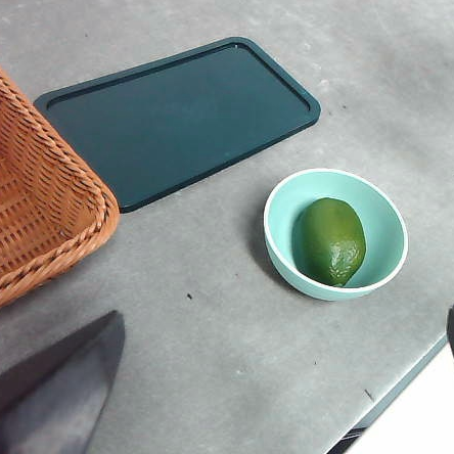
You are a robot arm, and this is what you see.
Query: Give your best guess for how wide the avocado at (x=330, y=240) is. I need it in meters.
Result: 0.053 meters
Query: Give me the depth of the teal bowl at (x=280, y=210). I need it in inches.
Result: 16.1 inches
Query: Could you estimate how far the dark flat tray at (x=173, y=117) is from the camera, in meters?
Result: 0.489 meters
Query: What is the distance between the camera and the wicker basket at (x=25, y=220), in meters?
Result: 0.378 meters
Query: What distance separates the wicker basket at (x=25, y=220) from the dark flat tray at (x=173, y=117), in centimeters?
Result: 17.9 centimeters
